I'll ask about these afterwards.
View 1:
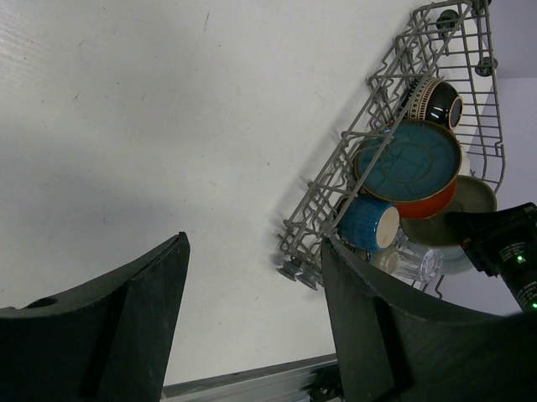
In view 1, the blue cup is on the right.
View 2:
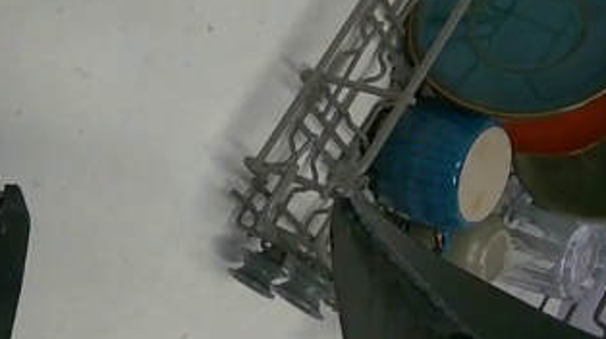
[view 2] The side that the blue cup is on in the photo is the right.
